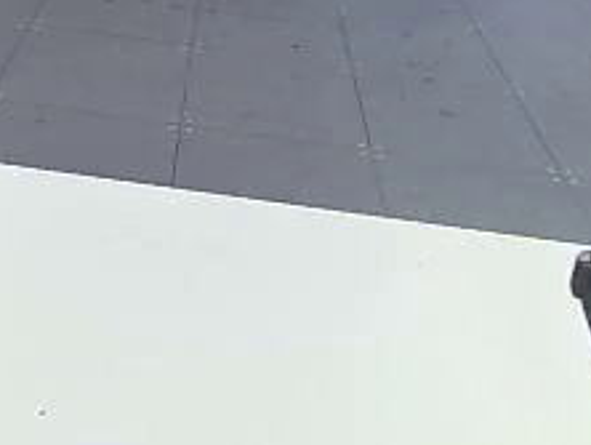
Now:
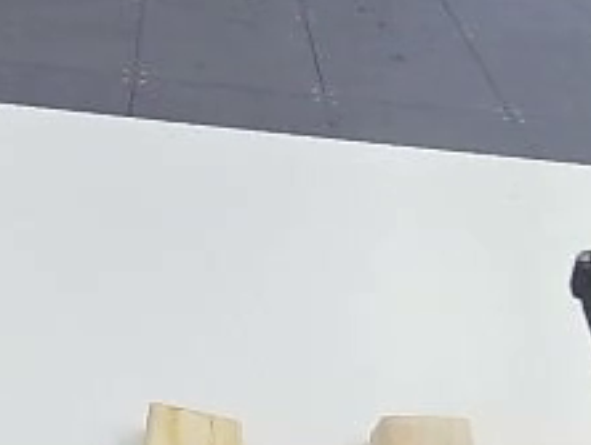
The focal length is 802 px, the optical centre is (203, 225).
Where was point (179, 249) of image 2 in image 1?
[244, 335]
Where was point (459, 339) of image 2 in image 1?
out of view
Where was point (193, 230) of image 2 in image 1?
[258, 315]
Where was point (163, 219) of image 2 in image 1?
[228, 303]
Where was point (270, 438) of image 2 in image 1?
out of view
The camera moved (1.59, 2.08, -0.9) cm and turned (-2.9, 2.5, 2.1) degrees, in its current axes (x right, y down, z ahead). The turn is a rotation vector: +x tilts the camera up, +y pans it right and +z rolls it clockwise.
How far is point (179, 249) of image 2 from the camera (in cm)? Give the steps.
In image 1: (244, 335)
Lens distortion: small
Corrected for the turn = (244, 335) rotated by (2.9, -2.5, -2.1) degrees = (212, 293)
Shift in y = 293 - 249 = 44 px
Pixels from centre = 293 - 225 = 68 px
Depth = (focal length × move down - pixels from centre × move ahead) / shift = (802 × 2.08 - 68 × (-0.9)) / 44 = (1668.16 - (-61.2)) / 44 = 1729.36 / 44 = 39.3 cm
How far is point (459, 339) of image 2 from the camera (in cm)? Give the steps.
In image 1: out of view, so can't triangulate
Depth by eye ≈ 36.8 cm
